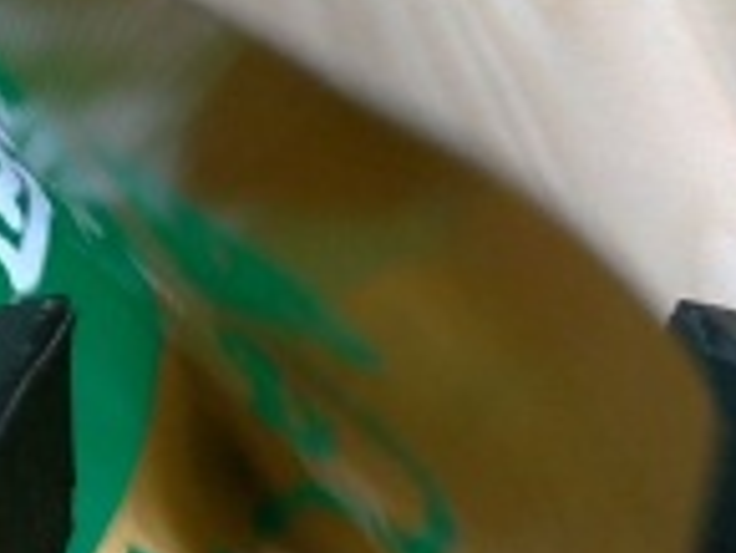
Please determine whether point (286, 27) is closer to the camera than point (723, 514).
A. No B. Yes
Answer: A
Is the distance from the camera to point (180, 433) greater than the distance to point (713, 210)?
A. Yes B. No
Answer: B
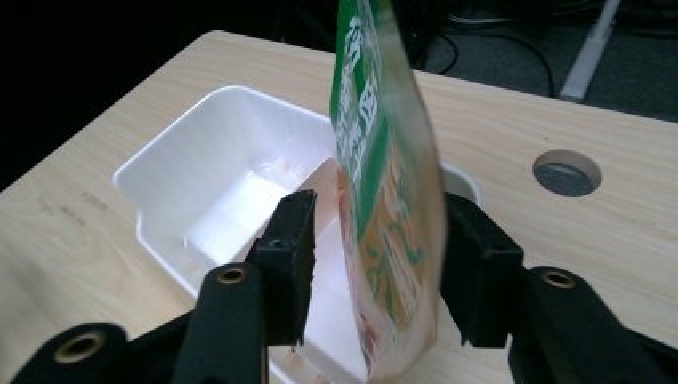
Please determine whether point (640, 306) is closer to the camera than point (197, 148).
A. No B. Yes
Answer: B
Is the distance from the camera to point (341, 354) greater than the distance to point (528, 58)?
A. No B. Yes
Answer: A
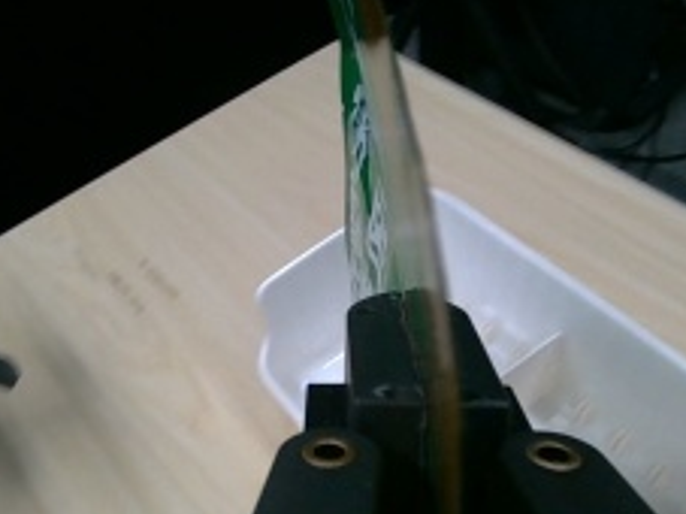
Please determine whether point (472, 225) is closer to the camera than point (22, 352).
A. No B. Yes
Answer: B
Is the distance from the camera to point (34, 464) greater than the distance to point (669, 13)?
A. No B. Yes
Answer: A
